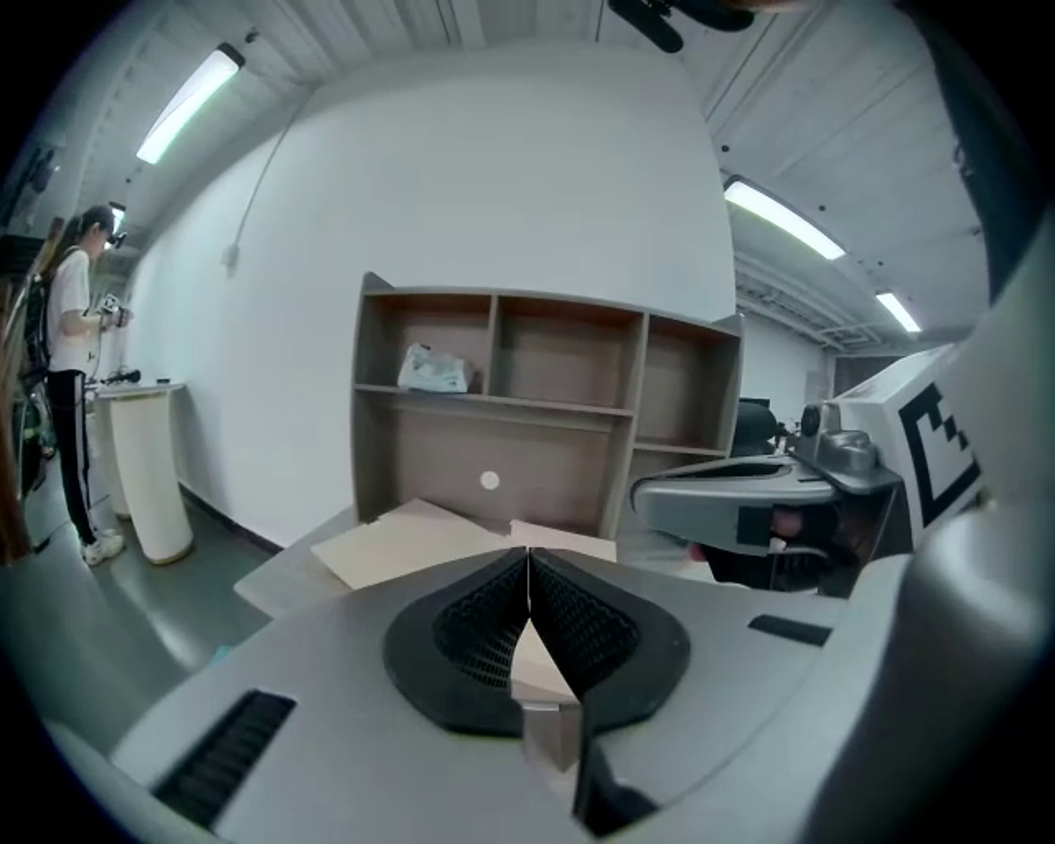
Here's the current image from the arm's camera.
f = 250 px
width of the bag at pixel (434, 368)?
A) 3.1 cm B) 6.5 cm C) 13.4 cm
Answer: C
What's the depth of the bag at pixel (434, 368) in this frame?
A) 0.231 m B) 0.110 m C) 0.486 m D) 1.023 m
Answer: C
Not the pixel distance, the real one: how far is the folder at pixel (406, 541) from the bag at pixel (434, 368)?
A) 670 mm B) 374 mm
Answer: B
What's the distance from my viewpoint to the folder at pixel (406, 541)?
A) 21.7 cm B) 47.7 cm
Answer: B
